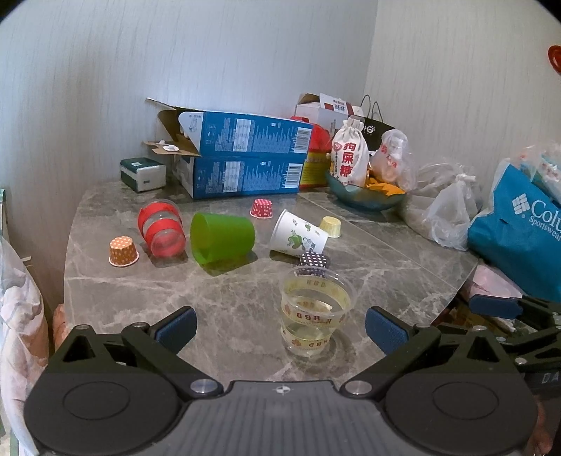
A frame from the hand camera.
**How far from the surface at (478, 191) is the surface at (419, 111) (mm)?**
442

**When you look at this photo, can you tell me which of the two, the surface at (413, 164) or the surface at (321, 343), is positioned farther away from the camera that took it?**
surface at (413, 164)

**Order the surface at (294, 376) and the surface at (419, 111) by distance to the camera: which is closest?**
surface at (294, 376)

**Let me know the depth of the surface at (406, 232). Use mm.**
608

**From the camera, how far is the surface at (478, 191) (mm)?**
627

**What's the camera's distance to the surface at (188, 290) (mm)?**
314

